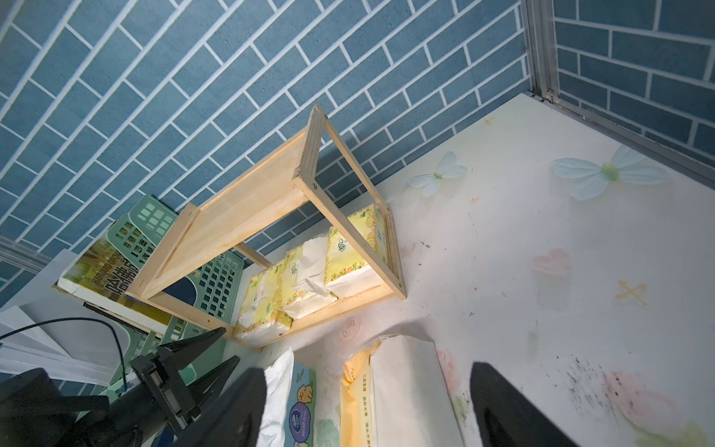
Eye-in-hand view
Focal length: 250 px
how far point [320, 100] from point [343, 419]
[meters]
I get 0.487 m.
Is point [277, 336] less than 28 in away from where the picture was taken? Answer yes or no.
yes
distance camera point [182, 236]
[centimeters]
Close to 40.9 cm.
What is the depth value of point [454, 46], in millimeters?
Looks like 460 mm.
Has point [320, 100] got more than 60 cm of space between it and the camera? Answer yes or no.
no
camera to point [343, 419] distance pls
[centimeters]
Point [343, 419] sits about 28.3 cm away.
